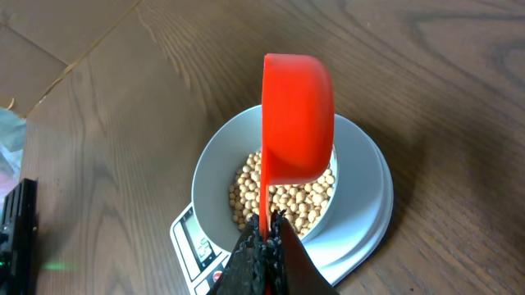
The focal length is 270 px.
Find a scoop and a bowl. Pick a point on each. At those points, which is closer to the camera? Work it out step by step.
Scoop: at (297, 119), depth ≈ 9.7 cm
Bowl: at (212, 174), depth ≈ 23.3 cm
Depths: 9.7 < 23.3
Answer: scoop
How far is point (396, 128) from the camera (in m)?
0.247
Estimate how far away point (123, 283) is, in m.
0.320
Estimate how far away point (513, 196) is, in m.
0.186
